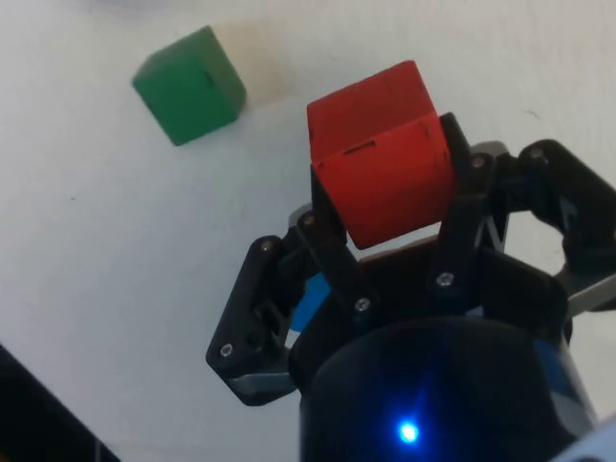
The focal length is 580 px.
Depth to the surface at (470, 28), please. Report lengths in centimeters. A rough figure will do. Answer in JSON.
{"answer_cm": 38}
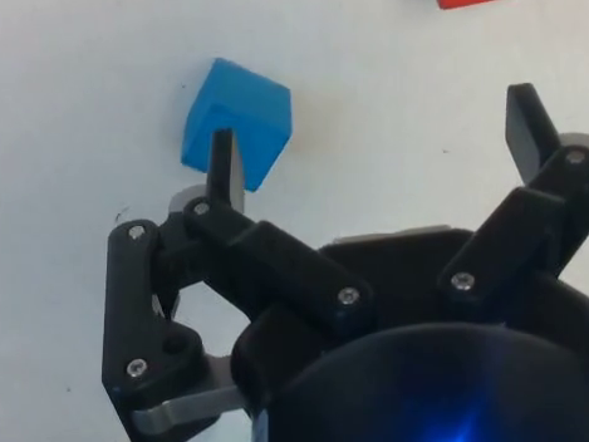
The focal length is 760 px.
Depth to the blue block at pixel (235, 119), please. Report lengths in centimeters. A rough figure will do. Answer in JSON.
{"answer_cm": 42}
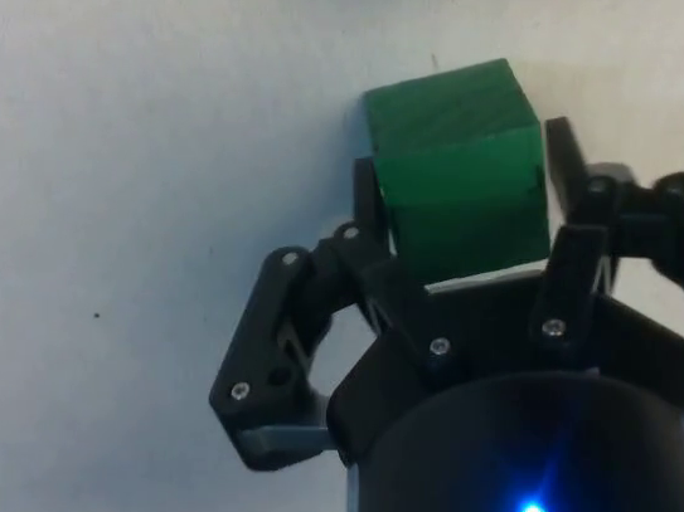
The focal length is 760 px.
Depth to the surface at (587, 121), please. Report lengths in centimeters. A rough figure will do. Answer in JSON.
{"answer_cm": 27}
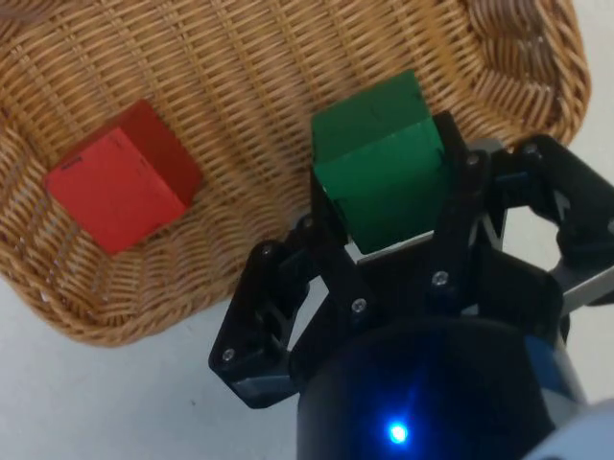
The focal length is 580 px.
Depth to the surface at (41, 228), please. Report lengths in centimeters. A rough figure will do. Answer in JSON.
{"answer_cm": 31}
